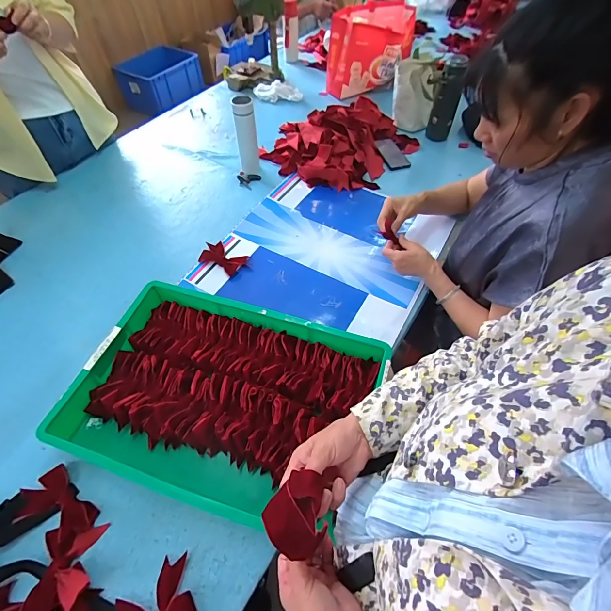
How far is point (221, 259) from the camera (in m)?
0.92
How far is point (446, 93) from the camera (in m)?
1.15
